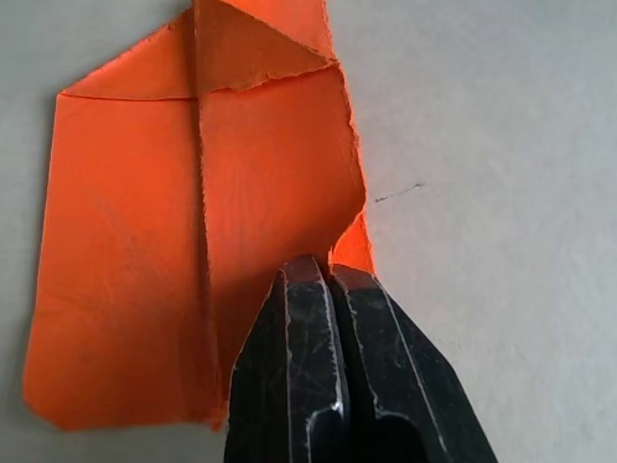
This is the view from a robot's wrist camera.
[request] is point column 350, row 240 behind point column 346, row 280 depth-wise
A) Yes B) No
[reply] A) Yes
[request] From where the camera sits, does point column 299, row 56 lie nearer than point column 97, row 269?
A) Yes B) No
[reply] B) No
[request] Give an estimate of the distance between point column 350, row 240 and point column 346, row 280.
A) 2.3 centimetres B) 1.3 centimetres C) 4.2 centimetres D) 0.7 centimetres
[reply] A) 2.3 centimetres
[request] What is the distance between the camera and point column 195, row 134?
A) 56.8 centimetres B) 33.7 centimetres C) 11.9 centimetres D) 20.0 centimetres
[reply] C) 11.9 centimetres
[request] At what distance from the camera does point column 523, row 258 appear?
A) 11.6 centimetres B) 5.9 centimetres
[reply] A) 11.6 centimetres
